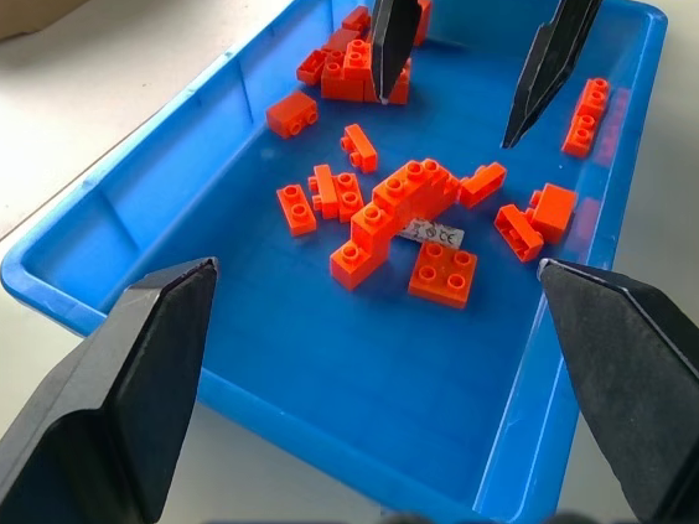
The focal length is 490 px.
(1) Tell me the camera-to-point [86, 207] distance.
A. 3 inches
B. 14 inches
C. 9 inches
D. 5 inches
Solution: C. 9 inches
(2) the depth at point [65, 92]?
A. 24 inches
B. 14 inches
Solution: B. 14 inches
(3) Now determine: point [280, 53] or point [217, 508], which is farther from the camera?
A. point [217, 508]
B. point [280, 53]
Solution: B. point [280, 53]
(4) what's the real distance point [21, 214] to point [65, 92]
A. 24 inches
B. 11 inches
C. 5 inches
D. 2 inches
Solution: C. 5 inches
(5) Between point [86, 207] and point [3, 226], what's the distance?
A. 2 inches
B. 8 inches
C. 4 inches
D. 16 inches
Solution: C. 4 inches
